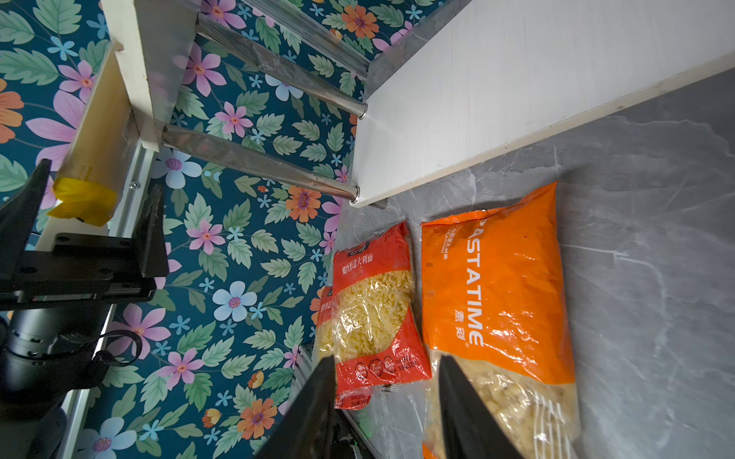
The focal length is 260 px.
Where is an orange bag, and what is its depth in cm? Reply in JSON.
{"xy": [491, 259], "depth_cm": 24.8}
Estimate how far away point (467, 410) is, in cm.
6.8
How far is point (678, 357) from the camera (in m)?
0.180
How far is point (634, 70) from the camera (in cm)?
17.8
